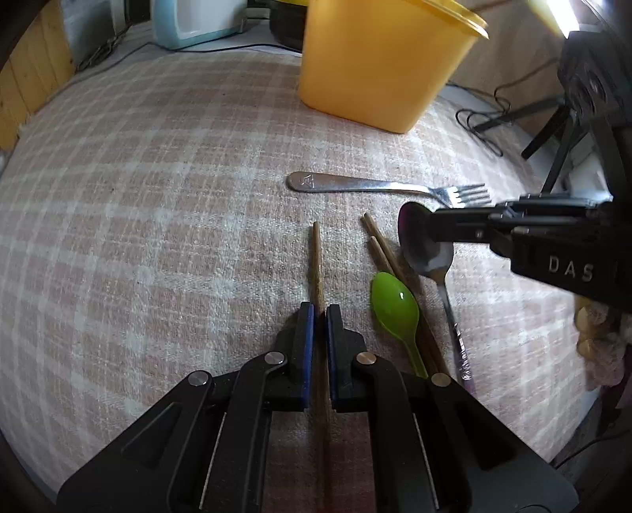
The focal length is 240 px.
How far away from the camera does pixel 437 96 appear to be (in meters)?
0.281

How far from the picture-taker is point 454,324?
0.140 meters

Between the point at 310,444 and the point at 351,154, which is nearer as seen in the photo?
the point at 310,444

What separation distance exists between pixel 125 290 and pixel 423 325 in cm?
17.8

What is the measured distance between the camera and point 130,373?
0.297 feet

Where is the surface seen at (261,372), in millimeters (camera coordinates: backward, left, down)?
(-72, 18, 41)

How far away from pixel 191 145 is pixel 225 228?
80 mm

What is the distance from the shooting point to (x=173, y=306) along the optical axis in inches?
4.40

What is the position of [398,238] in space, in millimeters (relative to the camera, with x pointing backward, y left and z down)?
(-149, -52, -7)

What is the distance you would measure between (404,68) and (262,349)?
21.0cm

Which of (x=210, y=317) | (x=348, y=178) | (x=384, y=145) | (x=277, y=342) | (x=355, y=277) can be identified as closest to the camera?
(x=277, y=342)

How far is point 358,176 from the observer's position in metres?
0.172

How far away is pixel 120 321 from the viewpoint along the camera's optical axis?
100 millimetres

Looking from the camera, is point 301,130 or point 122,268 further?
point 301,130

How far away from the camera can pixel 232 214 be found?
14.0 cm

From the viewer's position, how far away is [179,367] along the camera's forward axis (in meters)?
0.100

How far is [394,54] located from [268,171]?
0.421 ft

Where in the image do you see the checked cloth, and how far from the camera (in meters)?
(157, 197), 0.134 meters
